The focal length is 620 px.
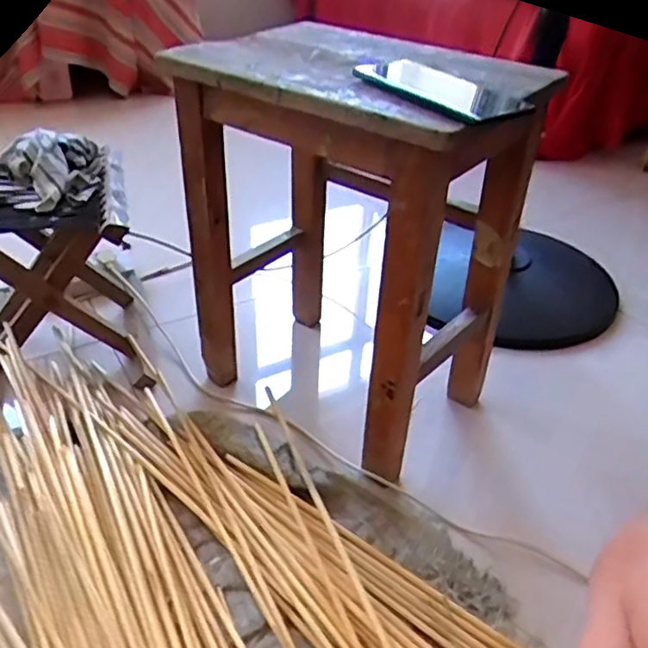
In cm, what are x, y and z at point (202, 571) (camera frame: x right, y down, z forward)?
(-12.5, 25.4, 63.5)

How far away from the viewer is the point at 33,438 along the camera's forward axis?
704 millimetres

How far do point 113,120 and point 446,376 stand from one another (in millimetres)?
1621

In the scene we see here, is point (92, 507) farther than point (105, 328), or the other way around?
point (105, 328)

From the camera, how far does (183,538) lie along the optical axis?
2.173 feet

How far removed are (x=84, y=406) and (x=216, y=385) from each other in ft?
0.582

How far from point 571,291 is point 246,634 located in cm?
86.7

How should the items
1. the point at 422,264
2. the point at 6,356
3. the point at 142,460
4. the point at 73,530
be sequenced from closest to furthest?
1. the point at 422,264
2. the point at 73,530
3. the point at 142,460
4. the point at 6,356

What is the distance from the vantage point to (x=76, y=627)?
540mm

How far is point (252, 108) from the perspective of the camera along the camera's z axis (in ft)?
1.897

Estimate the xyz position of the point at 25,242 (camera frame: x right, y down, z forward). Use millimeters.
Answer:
(-435, -119, 904)

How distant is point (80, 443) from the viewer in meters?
0.729

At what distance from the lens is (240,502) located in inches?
27.29

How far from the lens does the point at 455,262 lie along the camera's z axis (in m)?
1.089

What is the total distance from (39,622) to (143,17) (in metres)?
1.655

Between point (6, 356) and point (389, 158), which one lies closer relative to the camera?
point (389, 158)

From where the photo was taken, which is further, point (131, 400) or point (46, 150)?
point (131, 400)

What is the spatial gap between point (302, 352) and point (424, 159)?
62.1 centimetres

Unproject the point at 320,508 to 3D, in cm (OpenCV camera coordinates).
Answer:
(-0.3, 20.4, 68.5)

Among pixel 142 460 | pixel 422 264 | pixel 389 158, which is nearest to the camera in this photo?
pixel 389 158

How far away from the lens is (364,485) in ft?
2.343

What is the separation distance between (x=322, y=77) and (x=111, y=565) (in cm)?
50.8

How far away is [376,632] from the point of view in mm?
591
